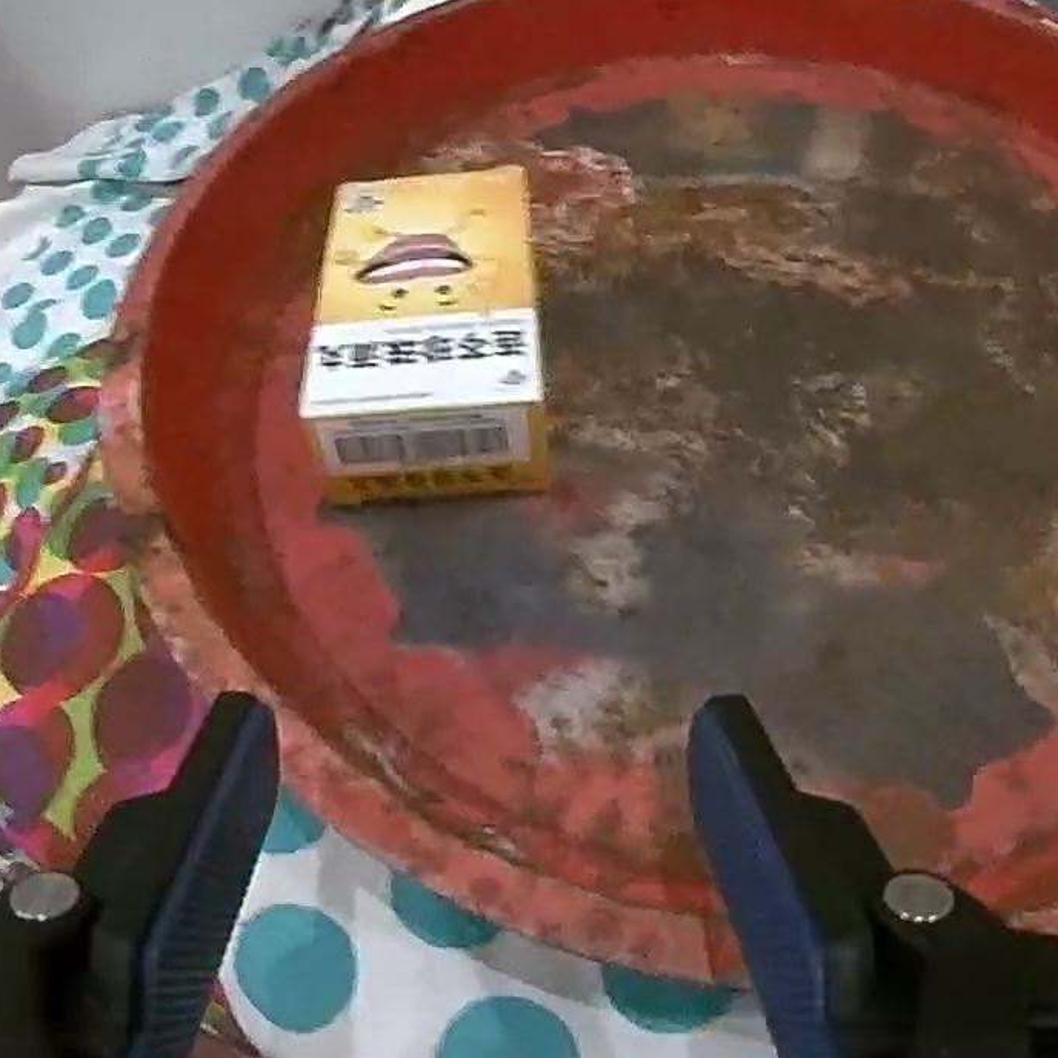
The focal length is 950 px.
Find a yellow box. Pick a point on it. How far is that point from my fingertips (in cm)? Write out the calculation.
Where the fingertips would meet: at (478, 704), depth ≈ 13.1 cm
Yellow box: at (422, 386), depth ≈ 19.4 cm
Ahead = object depth - fingertip depth = 19.4 - 13.1 = 6.3 cm
Right of the fingertips ≈ -1.2 cm
Down from the fingertips ≈ -4.9 cm
Distance = √(ahead² + right² + down²) = √(6.3² + (-1.2)² + (-4.9)²) = 8.1 cm
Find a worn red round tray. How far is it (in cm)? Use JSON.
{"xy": [969, 414], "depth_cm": 20.9}
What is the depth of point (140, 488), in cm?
17.6
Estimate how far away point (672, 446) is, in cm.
21.5
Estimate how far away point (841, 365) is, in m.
0.22
